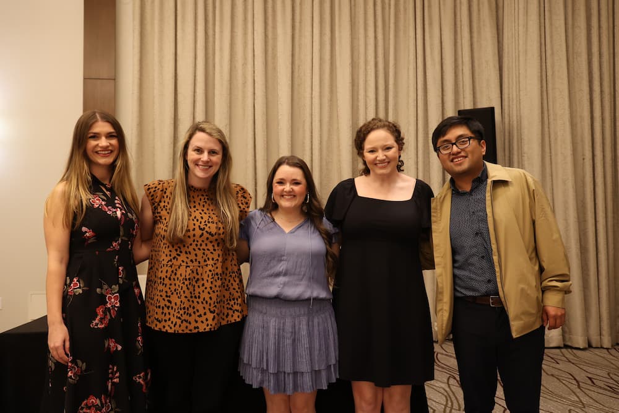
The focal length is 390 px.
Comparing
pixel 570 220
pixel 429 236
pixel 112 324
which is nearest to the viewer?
pixel 112 324

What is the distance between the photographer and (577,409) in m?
2.58

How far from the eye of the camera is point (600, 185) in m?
3.81

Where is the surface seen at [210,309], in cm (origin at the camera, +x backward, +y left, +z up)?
(-169, 44, -45)

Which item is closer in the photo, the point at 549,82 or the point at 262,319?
the point at 262,319

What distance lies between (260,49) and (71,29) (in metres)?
1.84

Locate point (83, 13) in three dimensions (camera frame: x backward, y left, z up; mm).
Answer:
(-3709, 2173, 1860)

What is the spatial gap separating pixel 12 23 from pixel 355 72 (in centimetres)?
333

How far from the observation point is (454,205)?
180 centimetres

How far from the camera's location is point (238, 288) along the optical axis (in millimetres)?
1819

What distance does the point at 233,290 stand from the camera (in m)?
1.80

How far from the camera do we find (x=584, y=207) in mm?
3875

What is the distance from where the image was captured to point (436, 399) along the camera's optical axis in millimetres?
2697

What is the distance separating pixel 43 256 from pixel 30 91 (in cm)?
158

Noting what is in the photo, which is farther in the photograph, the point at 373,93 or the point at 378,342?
the point at 373,93

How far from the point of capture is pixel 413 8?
3965 millimetres

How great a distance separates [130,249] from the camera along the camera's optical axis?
1.74 m

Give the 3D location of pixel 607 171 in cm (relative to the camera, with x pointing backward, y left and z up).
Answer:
(-387, -299, 35)

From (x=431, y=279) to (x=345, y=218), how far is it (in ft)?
7.93

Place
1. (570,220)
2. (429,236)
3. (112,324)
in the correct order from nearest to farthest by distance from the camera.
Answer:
(112,324) < (429,236) < (570,220)

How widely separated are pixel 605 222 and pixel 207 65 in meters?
4.24

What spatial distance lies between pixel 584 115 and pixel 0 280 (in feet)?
19.4

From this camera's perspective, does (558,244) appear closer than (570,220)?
Yes
